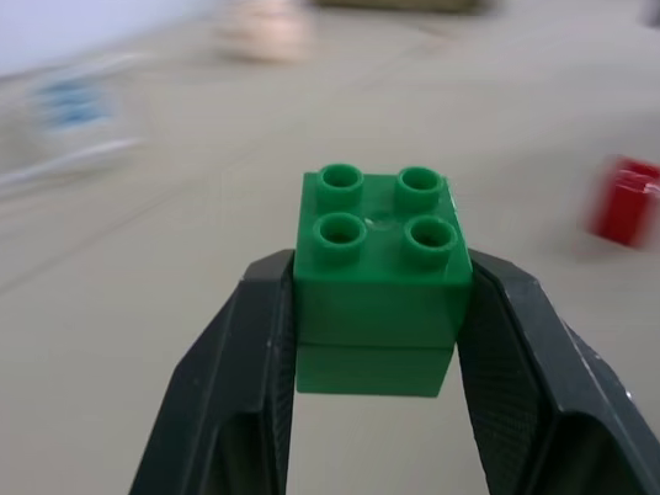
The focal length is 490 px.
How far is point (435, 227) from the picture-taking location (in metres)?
0.088

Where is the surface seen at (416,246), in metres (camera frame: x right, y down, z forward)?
(0.015, 0.000, 0.082)

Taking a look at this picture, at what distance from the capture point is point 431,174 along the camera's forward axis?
3.80 inches

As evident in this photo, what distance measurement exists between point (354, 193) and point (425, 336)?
3.0 centimetres

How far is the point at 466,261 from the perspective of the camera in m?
0.086

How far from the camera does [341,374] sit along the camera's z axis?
10.1 centimetres

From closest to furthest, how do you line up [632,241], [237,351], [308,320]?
[237,351] < [308,320] < [632,241]

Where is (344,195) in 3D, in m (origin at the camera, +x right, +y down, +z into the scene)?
(0.003, -0.010, 0.094)

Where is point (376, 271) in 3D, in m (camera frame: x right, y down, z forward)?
(0.008, 0.004, 0.084)

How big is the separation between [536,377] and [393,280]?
0.093 feet

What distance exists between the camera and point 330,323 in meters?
0.090

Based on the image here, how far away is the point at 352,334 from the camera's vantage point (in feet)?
0.302

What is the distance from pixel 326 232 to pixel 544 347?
4.2 cm

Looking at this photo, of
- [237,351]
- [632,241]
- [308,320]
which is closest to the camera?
[237,351]

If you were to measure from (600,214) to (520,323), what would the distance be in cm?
25.5

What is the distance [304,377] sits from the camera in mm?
102

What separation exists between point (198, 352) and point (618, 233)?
283 millimetres

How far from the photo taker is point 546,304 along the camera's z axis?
0.072 meters

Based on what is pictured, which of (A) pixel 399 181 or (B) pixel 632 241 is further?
(B) pixel 632 241

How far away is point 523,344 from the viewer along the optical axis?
2.58 inches

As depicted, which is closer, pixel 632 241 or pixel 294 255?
pixel 294 255

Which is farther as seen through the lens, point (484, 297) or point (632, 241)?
point (632, 241)

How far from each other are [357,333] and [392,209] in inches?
0.98
